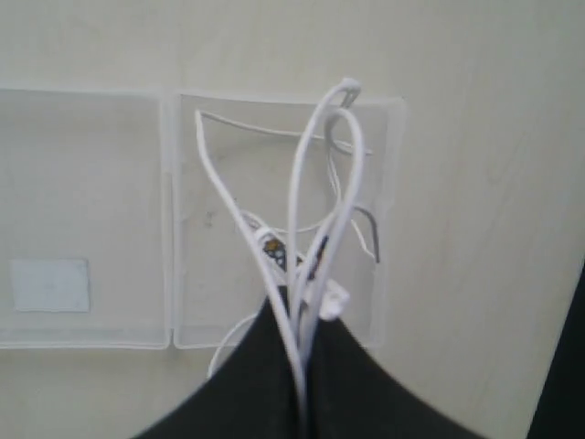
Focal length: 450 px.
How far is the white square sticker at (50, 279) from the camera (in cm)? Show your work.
Real size ≈ 2.5 cm
Endpoints: (50, 259), (50, 312)
Size in the image = 312 - 259 = 53 px
Depth = focal length · real size / size in the image = 450 · 2.5 / 53 = 21.2 cm
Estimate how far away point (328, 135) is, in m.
0.196
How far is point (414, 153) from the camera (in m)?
0.201
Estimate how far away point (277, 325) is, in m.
0.093
